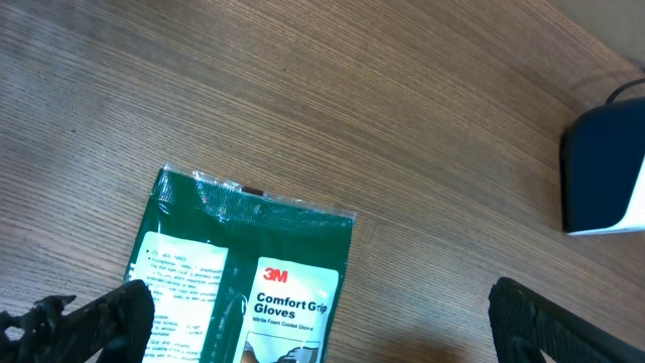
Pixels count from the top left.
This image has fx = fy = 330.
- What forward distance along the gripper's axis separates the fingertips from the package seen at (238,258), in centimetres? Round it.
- It's 10 centimetres.
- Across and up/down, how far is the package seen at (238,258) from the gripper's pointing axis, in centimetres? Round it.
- It's 5 centimetres left and 6 centimetres down.
